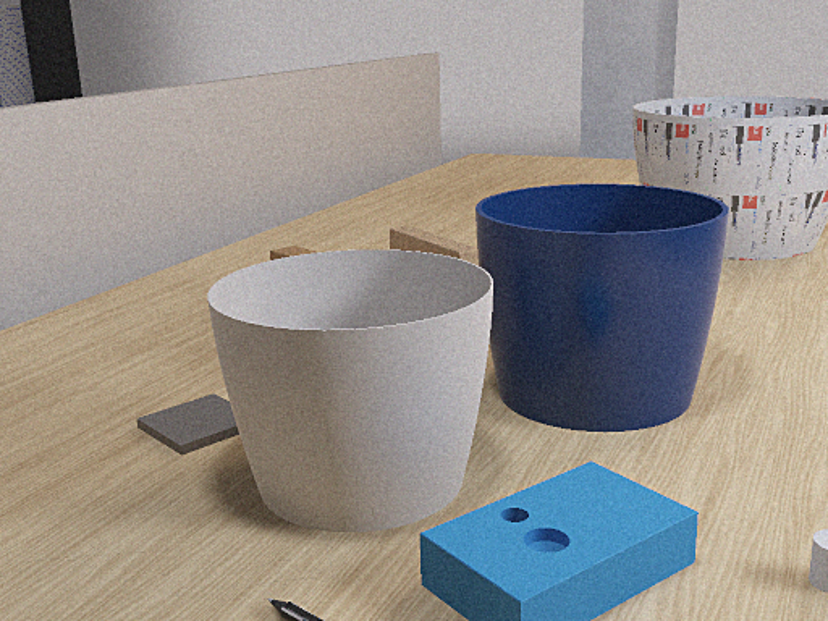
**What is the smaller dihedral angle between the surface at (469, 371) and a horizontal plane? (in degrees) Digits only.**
82

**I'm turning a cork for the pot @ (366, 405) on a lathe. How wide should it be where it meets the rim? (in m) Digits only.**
0.15

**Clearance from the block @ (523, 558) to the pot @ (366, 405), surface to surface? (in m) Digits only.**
0.04

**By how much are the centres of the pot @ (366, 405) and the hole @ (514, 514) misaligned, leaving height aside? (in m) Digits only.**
0.13

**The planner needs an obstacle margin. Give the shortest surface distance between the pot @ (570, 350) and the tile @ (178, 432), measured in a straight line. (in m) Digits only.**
0.16

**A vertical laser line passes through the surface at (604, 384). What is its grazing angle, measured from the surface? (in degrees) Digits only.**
9

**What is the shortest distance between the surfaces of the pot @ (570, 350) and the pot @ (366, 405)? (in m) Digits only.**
0.04

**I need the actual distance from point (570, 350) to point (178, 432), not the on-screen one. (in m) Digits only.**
0.26

